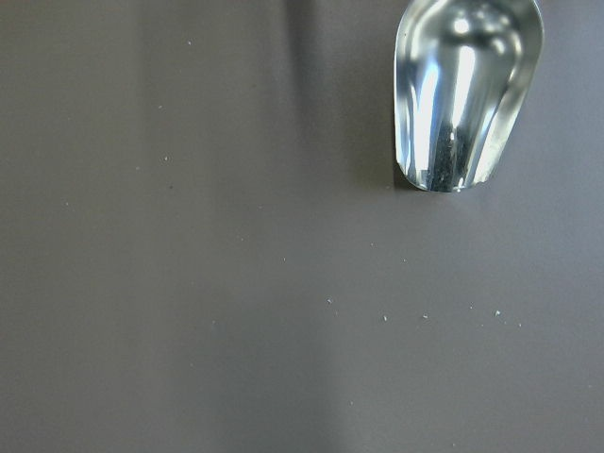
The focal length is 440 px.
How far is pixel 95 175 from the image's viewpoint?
349 millimetres

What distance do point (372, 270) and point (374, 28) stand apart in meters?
0.188

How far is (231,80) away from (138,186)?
11.2cm

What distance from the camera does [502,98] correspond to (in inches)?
12.03

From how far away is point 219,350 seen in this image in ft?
1.078

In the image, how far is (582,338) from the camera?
0.309m

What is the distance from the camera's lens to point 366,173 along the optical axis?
331 millimetres

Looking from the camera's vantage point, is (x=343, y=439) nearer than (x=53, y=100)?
Yes

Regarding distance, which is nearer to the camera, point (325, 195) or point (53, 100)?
point (325, 195)

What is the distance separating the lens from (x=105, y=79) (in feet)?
1.166

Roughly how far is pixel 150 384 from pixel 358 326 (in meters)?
0.163

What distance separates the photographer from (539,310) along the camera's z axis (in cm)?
31.3

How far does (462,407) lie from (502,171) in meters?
0.174

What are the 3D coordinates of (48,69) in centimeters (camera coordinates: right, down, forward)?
(-21.1, -12.9, 36.0)

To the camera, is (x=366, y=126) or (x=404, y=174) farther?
(x=366, y=126)

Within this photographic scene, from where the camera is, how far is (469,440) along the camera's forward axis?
309 mm

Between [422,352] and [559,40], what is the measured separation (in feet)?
0.840

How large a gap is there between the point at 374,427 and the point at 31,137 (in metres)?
0.352

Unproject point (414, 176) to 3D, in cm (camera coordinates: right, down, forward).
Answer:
(8.0, -3.5, 31.4)

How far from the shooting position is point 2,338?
343mm

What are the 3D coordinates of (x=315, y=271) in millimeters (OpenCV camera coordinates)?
(9, 35, 328)
